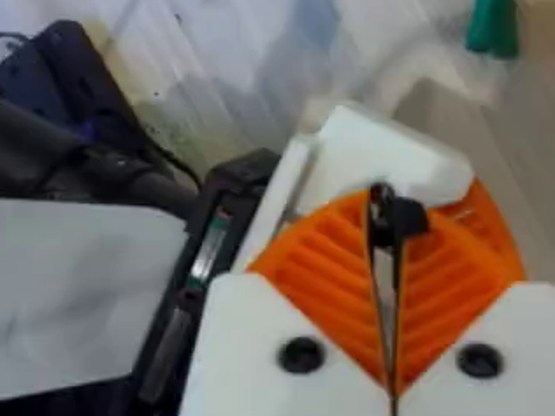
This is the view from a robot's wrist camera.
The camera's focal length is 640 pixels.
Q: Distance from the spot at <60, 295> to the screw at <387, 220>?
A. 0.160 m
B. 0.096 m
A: B
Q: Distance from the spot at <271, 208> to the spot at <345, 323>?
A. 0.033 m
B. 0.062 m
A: B
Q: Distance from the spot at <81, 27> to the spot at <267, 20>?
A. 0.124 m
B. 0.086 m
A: A
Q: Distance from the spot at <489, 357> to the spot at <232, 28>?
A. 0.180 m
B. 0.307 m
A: B
